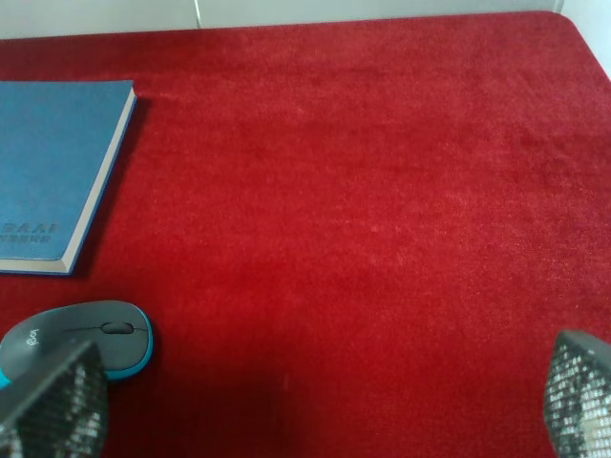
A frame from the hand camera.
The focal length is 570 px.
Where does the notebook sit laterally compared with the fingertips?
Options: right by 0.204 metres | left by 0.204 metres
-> left by 0.204 metres
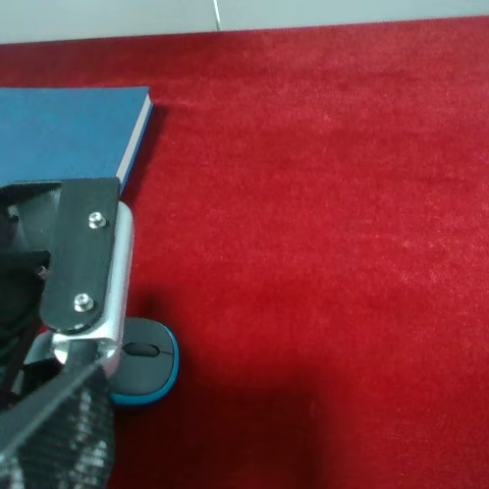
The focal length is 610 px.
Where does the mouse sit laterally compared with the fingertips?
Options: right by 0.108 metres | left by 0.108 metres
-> left by 0.108 metres
